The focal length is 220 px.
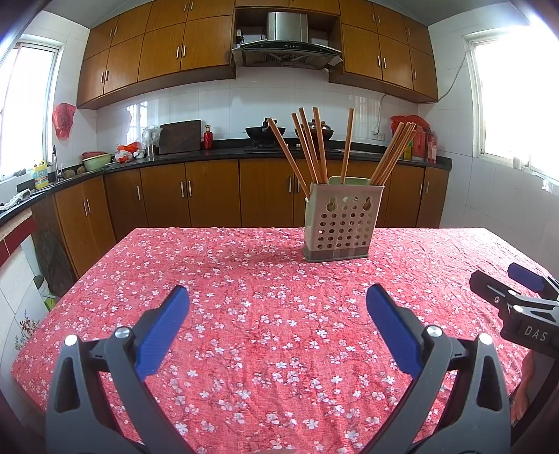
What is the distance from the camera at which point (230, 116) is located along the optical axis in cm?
174.4

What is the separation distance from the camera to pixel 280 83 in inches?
65.76

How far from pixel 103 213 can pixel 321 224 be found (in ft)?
5.76

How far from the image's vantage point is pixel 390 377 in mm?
161

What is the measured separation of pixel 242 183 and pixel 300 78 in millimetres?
1214

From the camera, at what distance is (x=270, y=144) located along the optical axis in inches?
62.49

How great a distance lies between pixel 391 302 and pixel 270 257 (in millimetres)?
317

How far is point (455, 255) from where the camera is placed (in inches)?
15.31

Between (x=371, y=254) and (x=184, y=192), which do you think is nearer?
(x=371, y=254)

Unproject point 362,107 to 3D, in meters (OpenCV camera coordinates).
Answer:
(0.850, -1.226, 1.806)

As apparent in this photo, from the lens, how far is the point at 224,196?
145.7 centimetres

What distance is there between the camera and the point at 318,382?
0.17 metres

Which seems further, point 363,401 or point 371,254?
point 371,254

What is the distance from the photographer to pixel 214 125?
1760 millimetres

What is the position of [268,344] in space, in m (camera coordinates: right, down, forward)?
(-0.012, 0.130, 0.215)

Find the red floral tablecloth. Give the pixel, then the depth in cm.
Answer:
(244, 279), 33.1 cm

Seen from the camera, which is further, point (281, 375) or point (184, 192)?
point (184, 192)

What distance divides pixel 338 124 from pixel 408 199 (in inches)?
38.14
